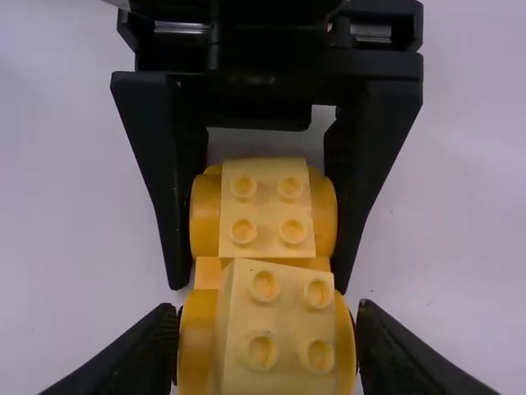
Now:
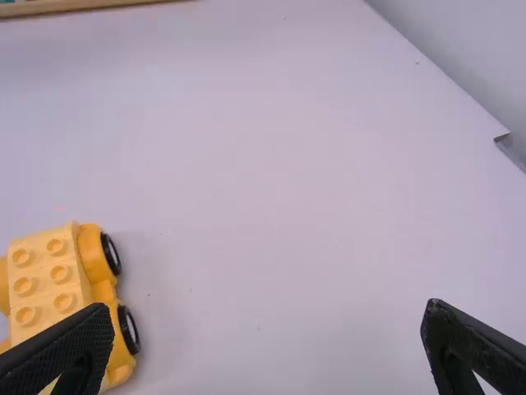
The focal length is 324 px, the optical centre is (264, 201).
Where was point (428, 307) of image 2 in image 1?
on the gripper
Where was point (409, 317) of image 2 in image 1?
out of view
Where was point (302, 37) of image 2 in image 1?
out of view
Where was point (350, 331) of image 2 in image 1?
out of view
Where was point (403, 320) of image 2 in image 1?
out of view
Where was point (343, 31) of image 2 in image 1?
out of view
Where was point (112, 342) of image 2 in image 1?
on the gripper
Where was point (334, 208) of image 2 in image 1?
out of view
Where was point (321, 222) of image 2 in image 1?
out of view
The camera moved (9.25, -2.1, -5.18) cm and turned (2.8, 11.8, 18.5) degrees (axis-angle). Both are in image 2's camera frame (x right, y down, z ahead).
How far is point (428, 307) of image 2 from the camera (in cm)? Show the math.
Match in image 1: it moves with the camera, so can't triangulate
Depth by eye ≈ 9.2 cm
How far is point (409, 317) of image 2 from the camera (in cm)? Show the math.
Match in image 1: out of view, so can't triangulate
Depth by eye ≈ 20.5 cm
